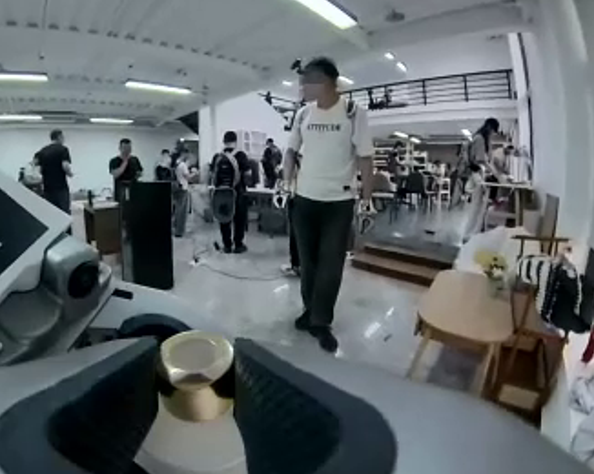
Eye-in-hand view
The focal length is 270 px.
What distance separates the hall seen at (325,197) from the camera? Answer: 1.782 m.
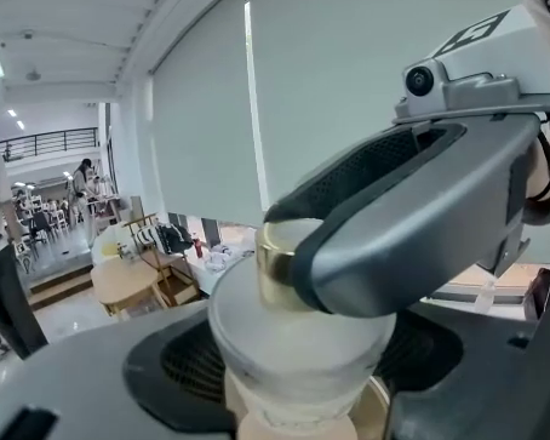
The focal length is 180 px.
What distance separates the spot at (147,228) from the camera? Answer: 1.379 m.
